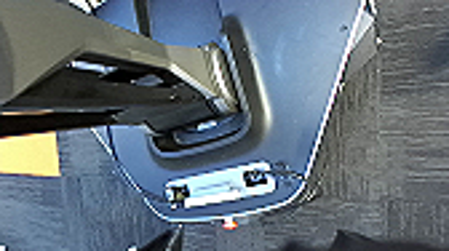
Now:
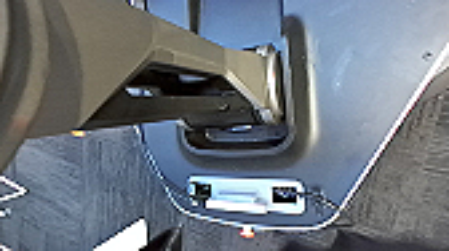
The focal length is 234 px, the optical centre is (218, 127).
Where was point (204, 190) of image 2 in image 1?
[182, 193]
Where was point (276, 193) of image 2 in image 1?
[248, 179]
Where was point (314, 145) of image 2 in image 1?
[270, 125]
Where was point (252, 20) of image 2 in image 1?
[198, 27]
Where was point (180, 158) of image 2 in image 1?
[153, 167]
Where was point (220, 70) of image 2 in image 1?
[162, 63]
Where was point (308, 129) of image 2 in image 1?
[262, 111]
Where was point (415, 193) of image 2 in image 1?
[379, 160]
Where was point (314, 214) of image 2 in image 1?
[284, 189]
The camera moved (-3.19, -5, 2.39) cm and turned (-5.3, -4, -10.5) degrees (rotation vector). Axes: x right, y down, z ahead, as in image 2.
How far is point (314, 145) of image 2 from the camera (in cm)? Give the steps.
Same point in image 1: (270, 125)
Lens distortion: small
Without the rotation = (270, 125) rotated by (5.3, 4, 10.5) degrees = (289, 114)
Shift in y = 114 - 145 = -31 px
Pixels from centre = 114 - 127 = -13 px
Depth = (focal length * move down - pixels from centre * move ahead) / shift = (234 * (-5) - (-13) * 2.39) / (-31) = (-1170 - (-31.07)) / (-31) = -1138.93 / (-31) = 36.7 cm
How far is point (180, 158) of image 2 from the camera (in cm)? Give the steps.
Same point in image 1: (153, 167)
Lens distortion: small
Without the rotation = (153, 167) rotated by (5.3, 4, 10.5) degrees = (167, 134)
Shift in y = 134 - 158 = -24 px
Pixels from centre = 134 - 127 = 7 px
Depth = (focal length * move down - pixels from centre * move ahead) / shift = (234 * (-5) - 7 * 2.39) / (-24) = (-1170 - 16.73) / (-24) = -1186.73 / (-24) = 49.4 cm
